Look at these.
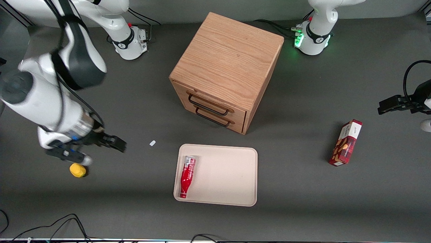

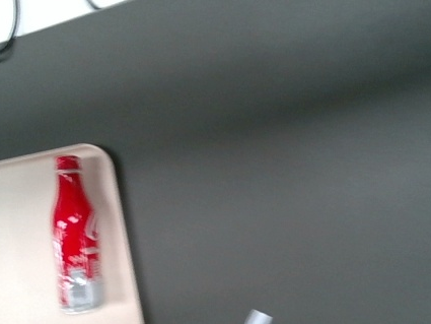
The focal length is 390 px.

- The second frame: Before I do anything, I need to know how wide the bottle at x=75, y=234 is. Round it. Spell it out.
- Five centimetres.
